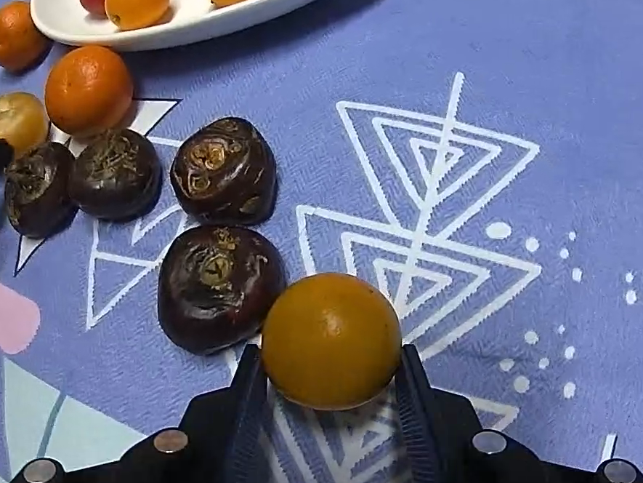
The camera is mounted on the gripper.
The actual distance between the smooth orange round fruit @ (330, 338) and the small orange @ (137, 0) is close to 19.9 centimeters.
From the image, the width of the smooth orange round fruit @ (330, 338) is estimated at 3.4 centimeters.
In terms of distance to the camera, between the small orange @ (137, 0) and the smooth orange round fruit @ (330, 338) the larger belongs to the small orange.
